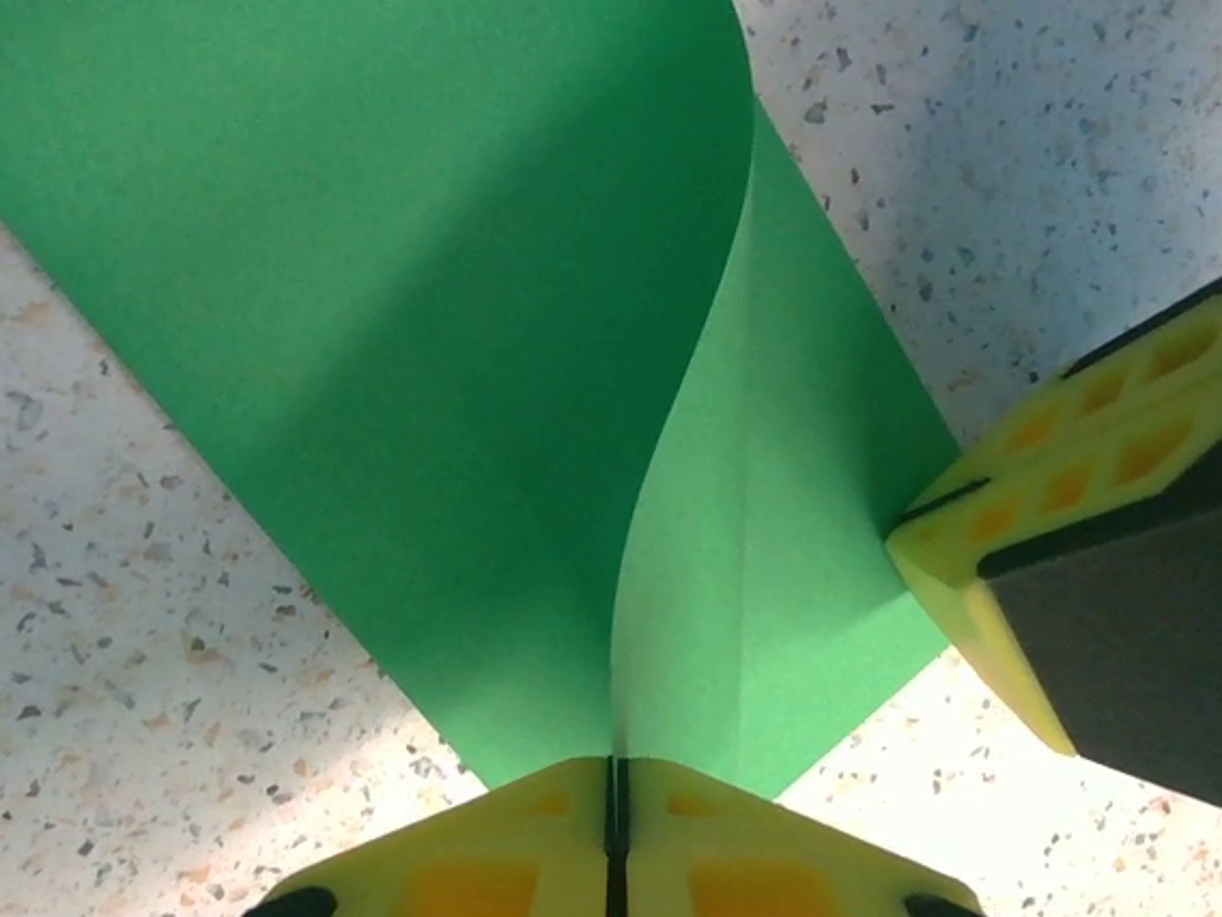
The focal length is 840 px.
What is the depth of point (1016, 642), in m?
0.110
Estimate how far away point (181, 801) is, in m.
0.121
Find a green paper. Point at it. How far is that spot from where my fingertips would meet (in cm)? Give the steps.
Where the fingertips would meet: pixel (617, 801), depth ≈ 9.3 cm
Green paper: pixel (437, 248), depth ≈ 12.0 cm
Forward = object depth - fingertip depth = 12.0 - 9.3 = 2.7 cm
Right of the fingertips ≈ -2.5 cm
Down from the fingertips ≈ -6.9 cm
Straight-line distance = √(forward² + right² + down²) = √(2.7² + (-2.5)² + (-6.9)²) = 7.8 cm
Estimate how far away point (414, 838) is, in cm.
7.1
